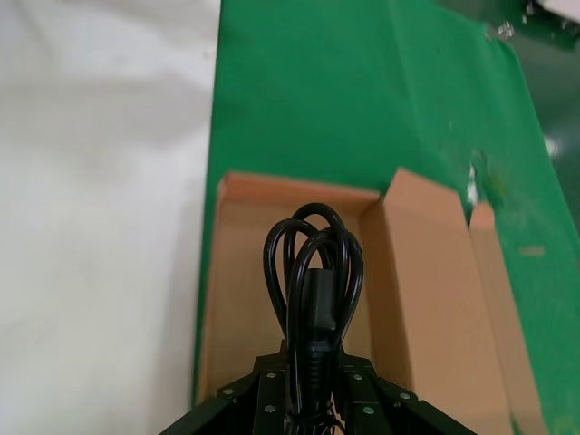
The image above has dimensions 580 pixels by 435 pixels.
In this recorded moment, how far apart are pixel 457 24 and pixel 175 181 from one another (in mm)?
654

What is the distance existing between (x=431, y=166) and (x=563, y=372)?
319 mm

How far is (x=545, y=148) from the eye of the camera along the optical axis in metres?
0.632

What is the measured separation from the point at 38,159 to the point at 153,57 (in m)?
0.187

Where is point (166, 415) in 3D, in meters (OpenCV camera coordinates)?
(-0.105, 0.163, 0.293)

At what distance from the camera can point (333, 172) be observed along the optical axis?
1.514 ft

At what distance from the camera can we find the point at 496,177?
1.836 ft

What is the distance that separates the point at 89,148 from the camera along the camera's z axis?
359 millimetres

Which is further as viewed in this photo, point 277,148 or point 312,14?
point 312,14

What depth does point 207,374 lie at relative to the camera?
30.0 centimetres

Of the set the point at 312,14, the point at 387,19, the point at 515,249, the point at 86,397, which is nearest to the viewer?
the point at 86,397

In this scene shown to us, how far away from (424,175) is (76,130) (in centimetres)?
44.0

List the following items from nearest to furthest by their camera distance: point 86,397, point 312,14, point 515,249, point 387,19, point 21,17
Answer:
point 86,397, point 21,17, point 515,249, point 312,14, point 387,19

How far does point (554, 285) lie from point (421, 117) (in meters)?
0.314

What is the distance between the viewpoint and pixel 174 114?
0.413m

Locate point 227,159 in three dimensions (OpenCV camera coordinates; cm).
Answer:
(-7.6, -7.1, 41.8)

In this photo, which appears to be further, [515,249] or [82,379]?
[515,249]

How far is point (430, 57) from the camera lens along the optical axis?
62.7 centimetres

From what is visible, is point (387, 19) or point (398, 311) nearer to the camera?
point (398, 311)

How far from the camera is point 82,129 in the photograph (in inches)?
14.32

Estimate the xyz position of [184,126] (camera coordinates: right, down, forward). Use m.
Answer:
(-0.124, -0.108, 0.410)

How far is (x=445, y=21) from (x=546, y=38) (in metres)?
2.285

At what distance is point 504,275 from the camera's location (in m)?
0.486
